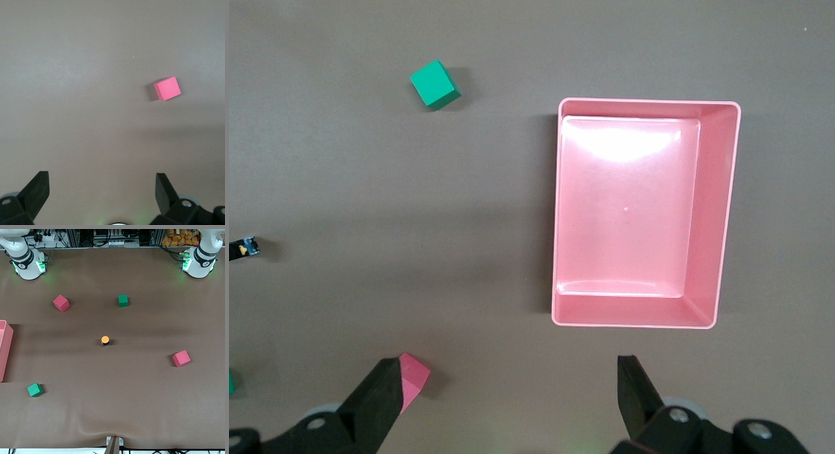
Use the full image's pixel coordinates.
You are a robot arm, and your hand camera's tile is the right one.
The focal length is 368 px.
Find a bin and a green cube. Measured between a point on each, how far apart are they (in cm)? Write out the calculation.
Bin: pixel (721, 218), depth ~ 51.0 cm
Green cube: pixel (435, 83), depth ~ 52.6 cm
Gap in the image plane ~ 44.9 cm
Depth gap = 52.6 - 51.0 = 1.6 cm
Distance = sqrt(gap in the image plane**2 + depth gap**2) = sqrt(44.9**2 + 1.6**2) = 44.9 cm
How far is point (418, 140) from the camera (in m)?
0.590
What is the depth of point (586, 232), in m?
0.611
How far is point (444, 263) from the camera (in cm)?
62.8
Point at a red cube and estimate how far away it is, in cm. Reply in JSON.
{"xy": [415, 375], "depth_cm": 63.4}
